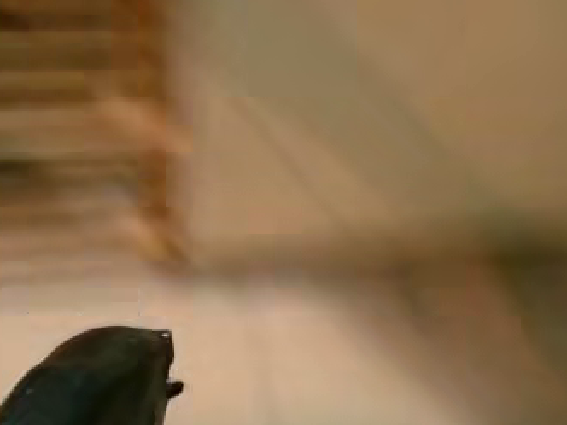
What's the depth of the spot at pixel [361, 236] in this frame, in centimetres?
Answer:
Approximately 79 centimetres
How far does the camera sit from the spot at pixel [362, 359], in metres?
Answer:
Approximately 0.78 metres
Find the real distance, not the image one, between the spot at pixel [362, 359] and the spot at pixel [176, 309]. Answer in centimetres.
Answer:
Approximately 22 centimetres
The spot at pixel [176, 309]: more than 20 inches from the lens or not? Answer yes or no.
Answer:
Yes
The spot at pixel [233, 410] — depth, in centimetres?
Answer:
Approximately 75 centimetres
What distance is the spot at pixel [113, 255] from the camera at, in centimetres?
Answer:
Approximately 85 centimetres
